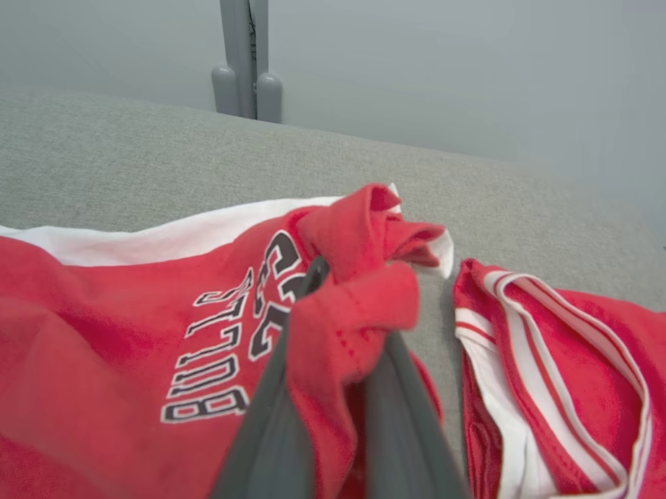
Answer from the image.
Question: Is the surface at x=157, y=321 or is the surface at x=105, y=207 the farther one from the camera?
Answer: The surface at x=105, y=207

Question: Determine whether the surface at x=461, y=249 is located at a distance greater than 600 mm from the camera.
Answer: No

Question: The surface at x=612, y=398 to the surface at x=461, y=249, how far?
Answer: Approximately 118 mm

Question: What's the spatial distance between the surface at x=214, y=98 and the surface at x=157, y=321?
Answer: Approximately 504 mm

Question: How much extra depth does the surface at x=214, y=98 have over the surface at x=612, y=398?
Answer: Approximately 387 mm

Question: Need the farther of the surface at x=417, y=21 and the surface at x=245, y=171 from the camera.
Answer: The surface at x=417, y=21

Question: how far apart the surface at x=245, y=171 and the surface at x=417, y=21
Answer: Approximately 352 mm

